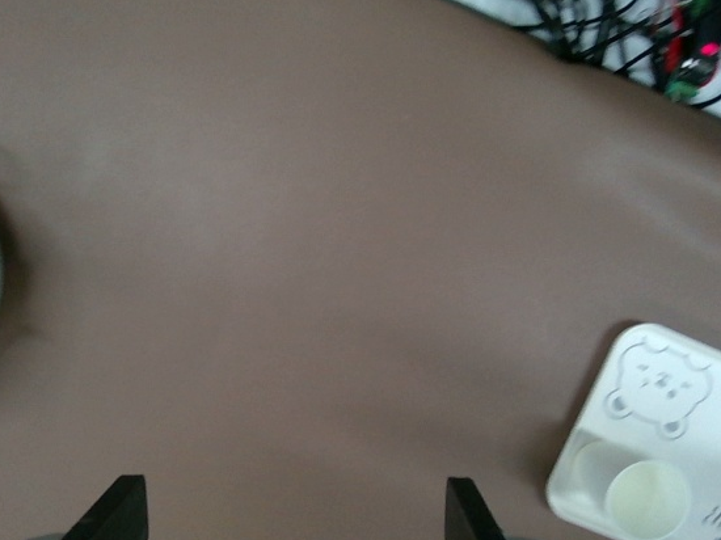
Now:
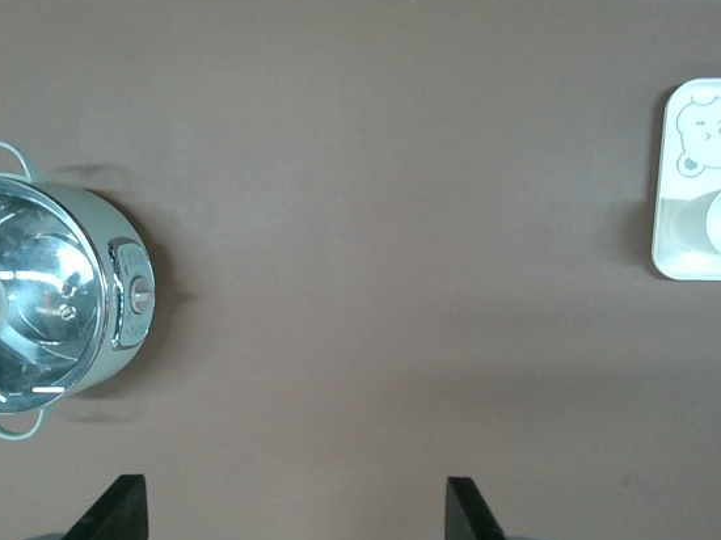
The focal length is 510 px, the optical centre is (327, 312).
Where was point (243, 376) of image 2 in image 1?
[64, 444]
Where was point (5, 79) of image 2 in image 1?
out of view
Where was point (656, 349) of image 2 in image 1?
out of view
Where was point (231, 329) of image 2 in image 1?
[70, 387]
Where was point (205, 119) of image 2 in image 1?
[130, 144]
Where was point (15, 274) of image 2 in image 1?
out of view
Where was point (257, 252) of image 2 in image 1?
[133, 314]
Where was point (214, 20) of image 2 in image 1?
[184, 39]
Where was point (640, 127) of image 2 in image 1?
[585, 347]
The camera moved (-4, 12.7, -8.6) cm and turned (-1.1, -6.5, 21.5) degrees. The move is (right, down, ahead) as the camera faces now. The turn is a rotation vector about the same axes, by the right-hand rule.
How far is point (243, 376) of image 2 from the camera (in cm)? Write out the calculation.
Same point in image 1: (64, 444)
Lens distortion: small
Without the rotation = (64, 444) rotated by (1.1, 6.5, -21.5) degrees = (194, 501)
Parallax in y = 501 - 376 = 125 px
Pixels from centre = 501 - 312 = 189 px
Depth = (focal length * move down - pixels from centre * move ahead) / parallax = (510 * 12.7 - 189 * (-8.6)) / 125 = (6477 - (-1625.4)) / 125 = 8102.4 / 125 = 64.8 cm
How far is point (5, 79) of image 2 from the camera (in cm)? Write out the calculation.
Same point in image 1: out of view, so can't triangulate
Depth by eye ~ 61.5 cm
